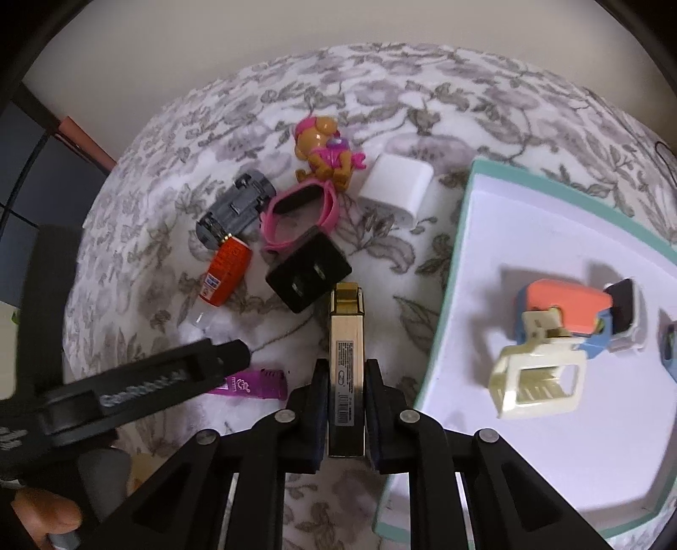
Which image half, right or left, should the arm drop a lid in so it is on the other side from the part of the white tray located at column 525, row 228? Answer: left
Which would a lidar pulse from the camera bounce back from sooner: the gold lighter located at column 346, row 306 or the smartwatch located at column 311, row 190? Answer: the gold lighter
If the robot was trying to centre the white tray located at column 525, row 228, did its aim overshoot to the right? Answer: no
